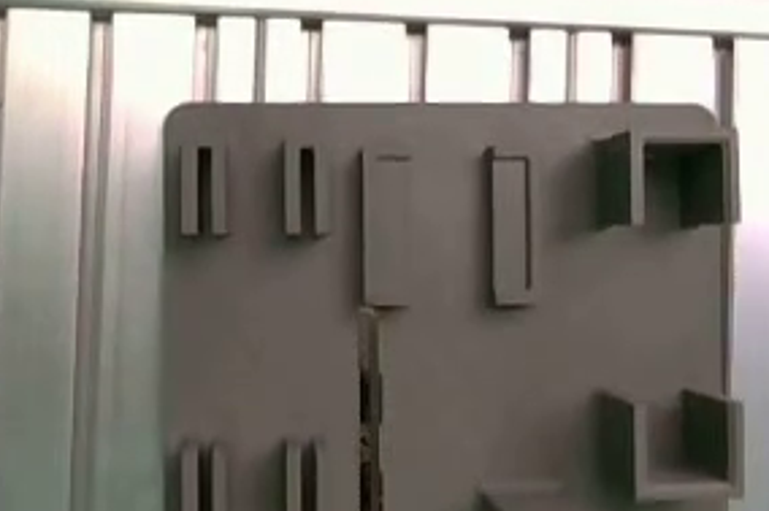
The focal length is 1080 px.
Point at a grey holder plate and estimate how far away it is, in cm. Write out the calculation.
Location: (534, 250)
Edges: (166, 406), (737, 406)
Size in the image = 737 - 166 = 571 px
Real size ≈ 20.0 cm
Depth = focal length × real size / size in the image = 1080 × 20.0 / 571 = 37.8 cm
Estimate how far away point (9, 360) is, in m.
0.40
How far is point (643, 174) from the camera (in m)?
0.36
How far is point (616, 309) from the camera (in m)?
0.40
